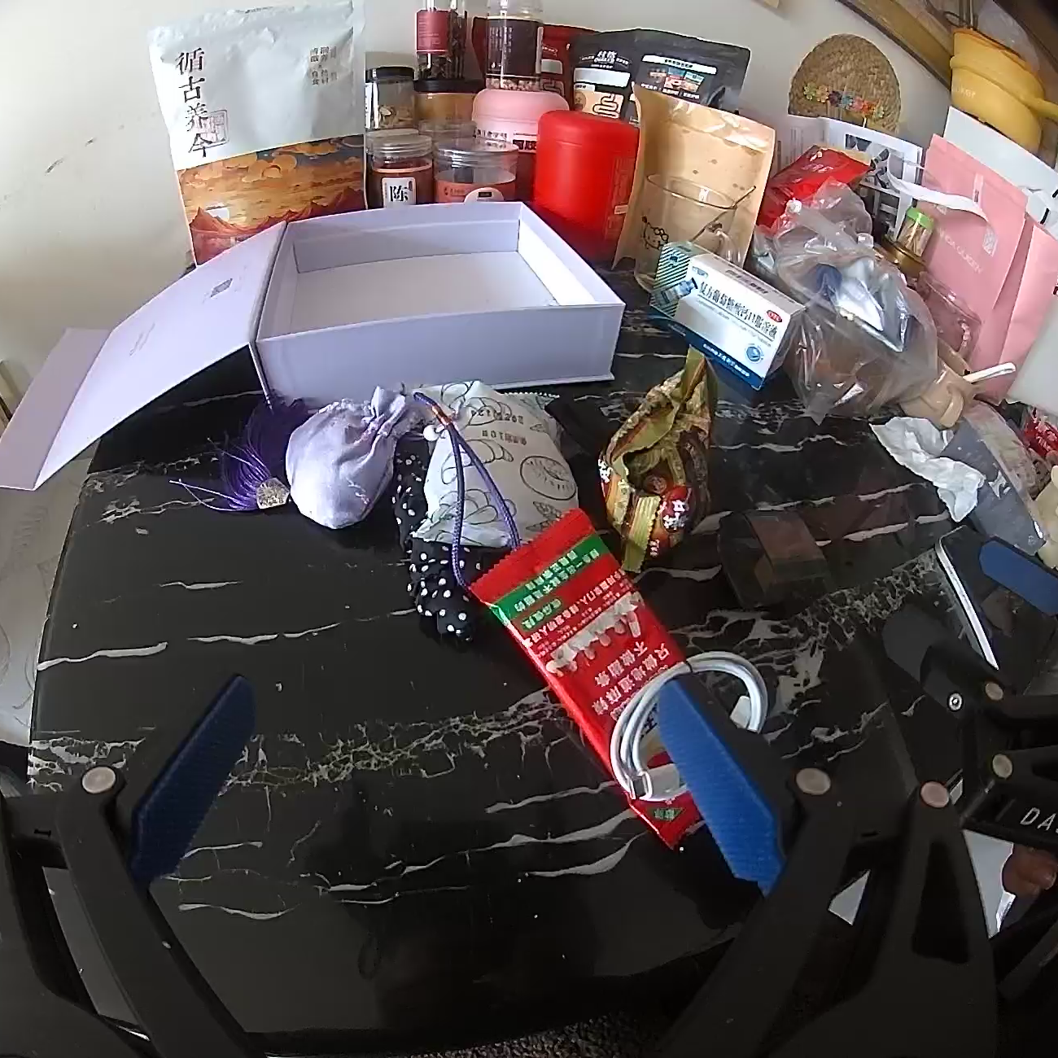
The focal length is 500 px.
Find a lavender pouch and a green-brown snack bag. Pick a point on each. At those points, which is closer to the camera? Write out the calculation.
Lavender pouch: pixel (347, 459), depth ≈ 22.4 cm
Green-brown snack bag: pixel (660, 472), depth ≈ 18.3 cm
Compare the depths: 18.3 < 22.4
Answer: green-brown snack bag
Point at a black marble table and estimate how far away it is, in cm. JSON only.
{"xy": [301, 651], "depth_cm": 20.7}
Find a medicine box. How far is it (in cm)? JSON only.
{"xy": [724, 318], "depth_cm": 32.3}
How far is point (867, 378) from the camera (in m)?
0.272
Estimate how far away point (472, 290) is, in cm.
38.9
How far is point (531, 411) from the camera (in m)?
0.243
